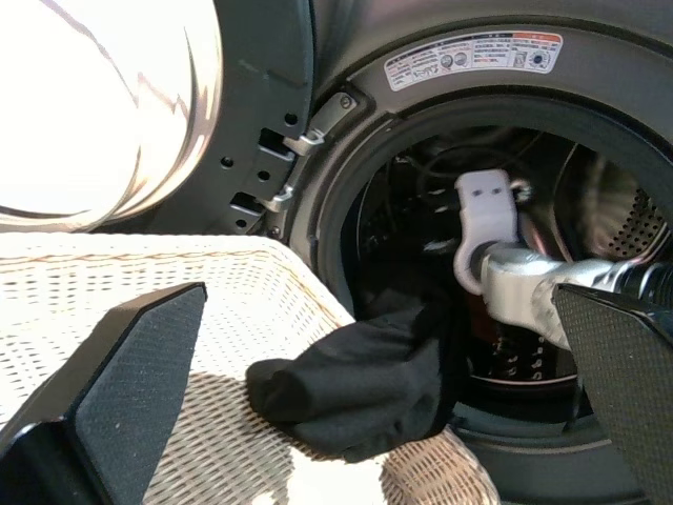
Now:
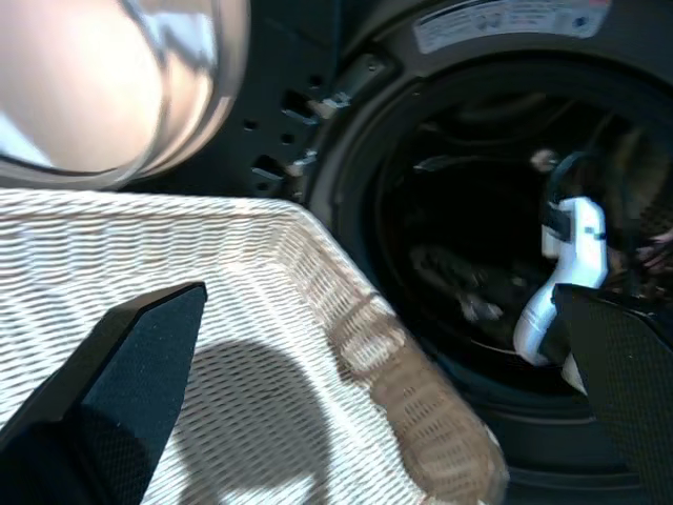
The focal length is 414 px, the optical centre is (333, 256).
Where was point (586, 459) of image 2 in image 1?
[580, 489]
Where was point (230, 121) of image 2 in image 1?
[207, 160]
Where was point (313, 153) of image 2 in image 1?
[291, 188]
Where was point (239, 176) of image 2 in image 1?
[216, 213]
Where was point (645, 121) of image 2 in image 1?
[606, 150]
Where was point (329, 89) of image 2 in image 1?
[305, 127]
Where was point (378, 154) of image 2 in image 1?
[354, 188]
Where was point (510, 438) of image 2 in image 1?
[504, 471]
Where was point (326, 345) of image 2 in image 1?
hidden
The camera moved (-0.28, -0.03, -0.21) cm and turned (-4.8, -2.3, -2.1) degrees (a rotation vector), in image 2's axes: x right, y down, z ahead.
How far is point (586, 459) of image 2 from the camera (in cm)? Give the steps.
Same point in image 1: (580, 489)
Lens distortion: small
Without the rotation = (580, 489) rotated by (4.8, 2.3, 2.1) degrees = (584, 459)
Disparity in x = 584 − 586 = -2 px, too small to triangulate
Depth by eye ≈ 39.0 cm
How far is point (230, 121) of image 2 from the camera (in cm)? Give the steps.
Same point in image 1: (207, 160)
Lens distortion: small
Without the rotation = (207, 160) rotated by (4.8, 2.3, 2.1) degrees = (226, 120)
Disparity in x = 226 − 230 = -4 px, too small to triangulate
Depth by eye ≈ 33.9 cm
